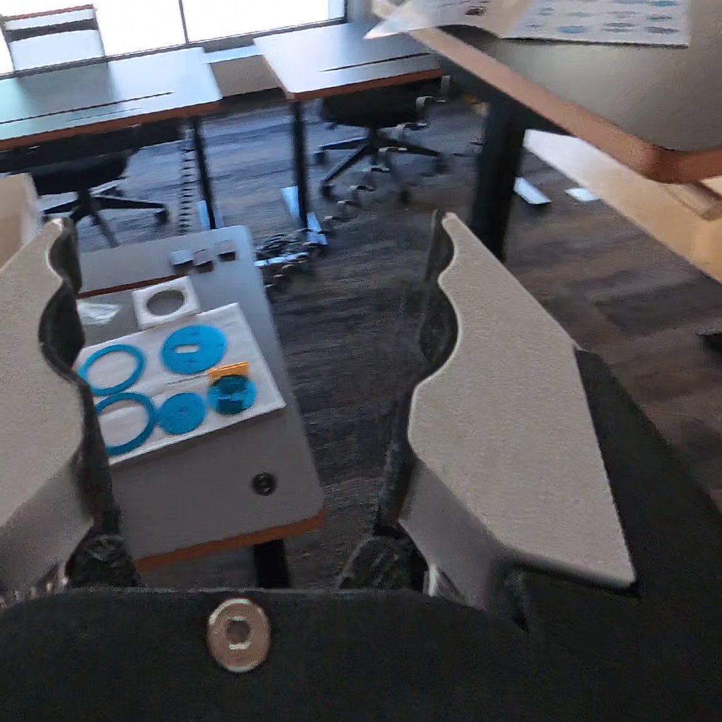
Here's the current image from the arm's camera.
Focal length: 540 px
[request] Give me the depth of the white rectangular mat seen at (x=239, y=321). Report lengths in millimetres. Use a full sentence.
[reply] Measured from the camera, the white rectangular mat seen at (x=239, y=321) is 1006 mm away.
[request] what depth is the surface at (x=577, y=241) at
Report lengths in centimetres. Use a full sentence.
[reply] Relative to the camera, the surface at (x=577, y=241) sits at a depth of 238.6 cm.
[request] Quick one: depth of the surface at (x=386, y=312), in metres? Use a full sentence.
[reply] The surface at (x=386, y=312) has a depth from the camera of 2.072 m.
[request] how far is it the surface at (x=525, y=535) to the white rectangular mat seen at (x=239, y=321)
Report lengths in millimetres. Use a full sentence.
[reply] A string stretched from the surface at (x=525, y=535) to the white rectangular mat seen at (x=239, y=321) would measure 974 mm.
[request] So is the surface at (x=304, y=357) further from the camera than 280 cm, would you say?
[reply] No
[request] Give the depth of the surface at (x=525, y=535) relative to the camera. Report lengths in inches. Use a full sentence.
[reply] The depth of the surface at (x=525, y=535) is 2.8 in.
